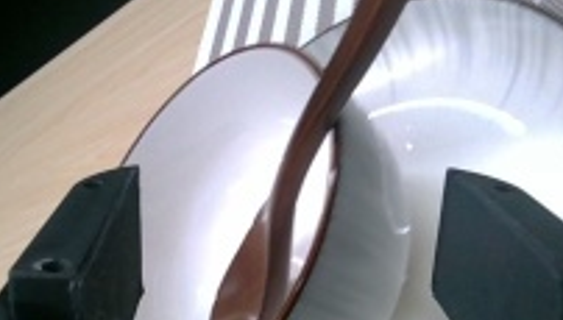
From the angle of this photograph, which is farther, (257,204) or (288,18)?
(288,18)

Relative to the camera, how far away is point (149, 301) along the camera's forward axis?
20.7 cm

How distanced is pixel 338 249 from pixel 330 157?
21 millimetres

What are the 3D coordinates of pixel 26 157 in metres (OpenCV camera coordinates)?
(-0.241, -0.003, 0.554)

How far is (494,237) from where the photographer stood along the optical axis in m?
0.087

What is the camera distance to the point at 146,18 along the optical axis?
49.7 cm

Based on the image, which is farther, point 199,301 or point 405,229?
point 199,301

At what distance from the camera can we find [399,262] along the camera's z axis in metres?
0.157

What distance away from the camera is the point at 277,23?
1.118 ft

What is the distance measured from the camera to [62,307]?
0.224ft

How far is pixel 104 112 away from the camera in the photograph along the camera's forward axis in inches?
18.28

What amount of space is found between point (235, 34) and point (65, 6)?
1342 millimetres

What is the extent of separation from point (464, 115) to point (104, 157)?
286 mm

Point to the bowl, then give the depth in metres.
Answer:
[196,201], 0.221 metres

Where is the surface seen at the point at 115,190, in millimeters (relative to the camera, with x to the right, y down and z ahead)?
(-25, 5, 91)

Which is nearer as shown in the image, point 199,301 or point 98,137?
point 199,301

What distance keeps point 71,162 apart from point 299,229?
1.127ft

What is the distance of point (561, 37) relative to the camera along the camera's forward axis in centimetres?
17.1
